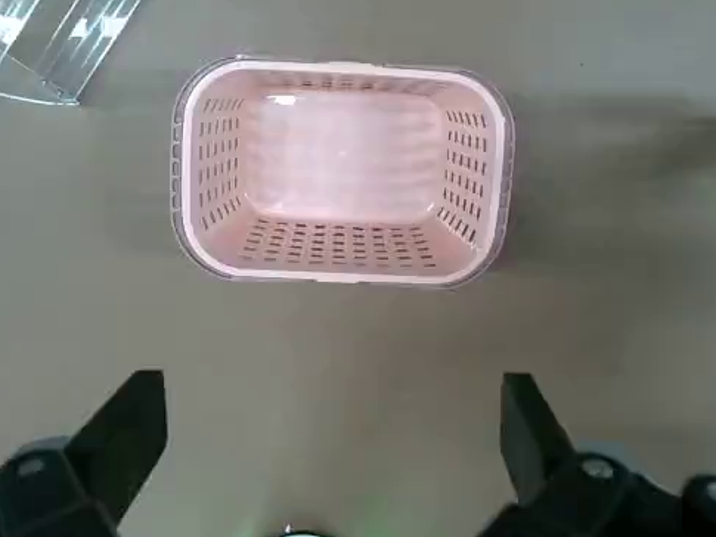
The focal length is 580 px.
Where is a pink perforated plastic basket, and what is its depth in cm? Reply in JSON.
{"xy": [344, 174], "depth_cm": 67.7}
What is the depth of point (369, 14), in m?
0.653
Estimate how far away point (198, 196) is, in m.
0.525
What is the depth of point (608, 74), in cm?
67.8
